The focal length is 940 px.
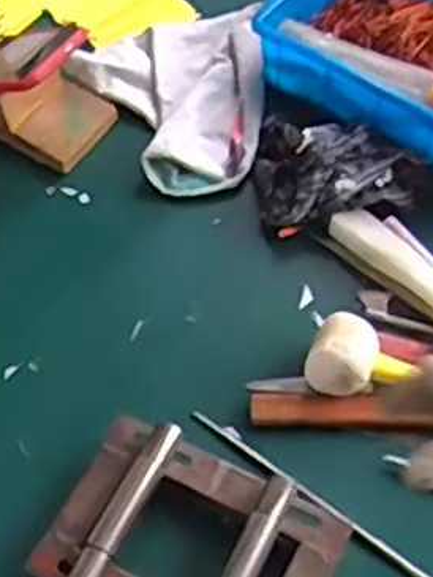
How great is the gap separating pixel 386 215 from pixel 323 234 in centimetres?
5.9

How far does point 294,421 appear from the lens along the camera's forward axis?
73.9 cm

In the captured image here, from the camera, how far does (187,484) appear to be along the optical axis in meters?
0.706

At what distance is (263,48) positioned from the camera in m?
0.911

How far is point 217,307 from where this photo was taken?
81.2 cm

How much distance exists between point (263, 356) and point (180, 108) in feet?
0.862

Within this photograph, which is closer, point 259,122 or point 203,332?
point 203,332

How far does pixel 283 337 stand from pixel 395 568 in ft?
0.706

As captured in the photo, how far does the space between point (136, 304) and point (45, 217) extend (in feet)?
0.437

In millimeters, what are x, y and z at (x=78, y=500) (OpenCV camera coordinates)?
(-102, 157, 703)

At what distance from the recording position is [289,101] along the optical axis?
0.933 metres

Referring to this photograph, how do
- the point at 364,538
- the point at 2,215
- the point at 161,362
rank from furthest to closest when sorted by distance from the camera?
the point at 2,215
the point at 161,362
the point at 364,538

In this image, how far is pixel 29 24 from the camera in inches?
39.40

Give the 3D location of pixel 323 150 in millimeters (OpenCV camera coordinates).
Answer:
(95, -123, 830)

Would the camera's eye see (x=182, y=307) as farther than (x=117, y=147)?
No

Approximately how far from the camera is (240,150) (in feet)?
2.927

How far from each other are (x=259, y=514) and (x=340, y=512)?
77 mm

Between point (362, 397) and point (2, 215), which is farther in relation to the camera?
point (2, 215)

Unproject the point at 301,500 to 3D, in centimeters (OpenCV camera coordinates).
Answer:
(6.4, 15.9, 70.2)

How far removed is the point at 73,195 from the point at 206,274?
155mm

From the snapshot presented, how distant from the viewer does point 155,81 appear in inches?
36.94

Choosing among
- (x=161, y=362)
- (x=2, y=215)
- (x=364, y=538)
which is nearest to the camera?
(x=364, y=538)

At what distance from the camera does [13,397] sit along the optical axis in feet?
2.547
